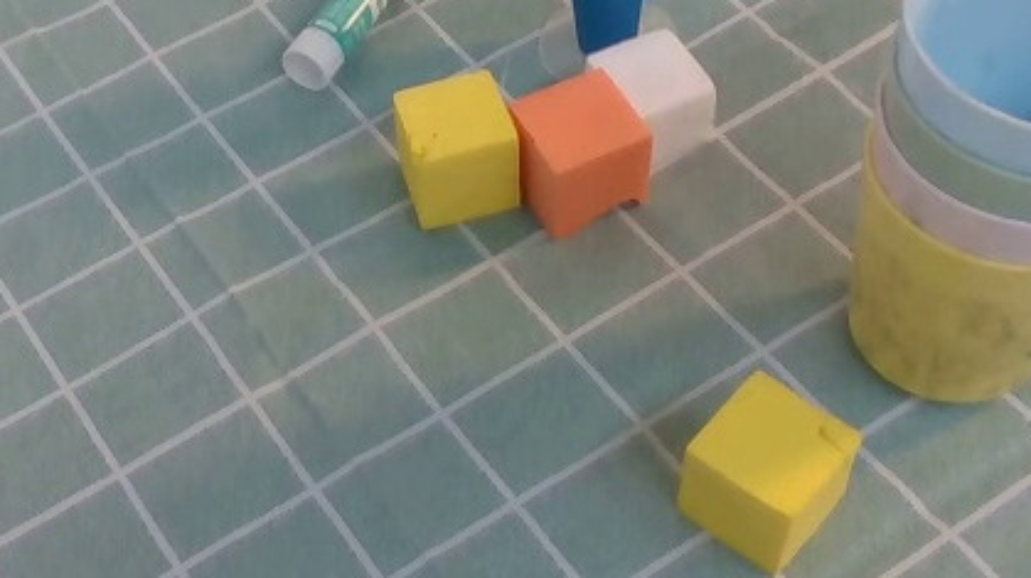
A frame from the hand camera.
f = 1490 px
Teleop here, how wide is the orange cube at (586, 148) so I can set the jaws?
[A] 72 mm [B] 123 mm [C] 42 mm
[C]
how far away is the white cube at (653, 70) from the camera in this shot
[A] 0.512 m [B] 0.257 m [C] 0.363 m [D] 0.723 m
[A]
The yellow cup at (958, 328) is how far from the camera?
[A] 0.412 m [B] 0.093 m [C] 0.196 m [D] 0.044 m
[A]
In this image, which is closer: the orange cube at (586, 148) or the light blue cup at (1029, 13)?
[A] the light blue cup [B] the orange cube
[A]
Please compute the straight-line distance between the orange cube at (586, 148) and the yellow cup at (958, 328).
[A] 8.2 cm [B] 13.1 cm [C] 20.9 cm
[B]
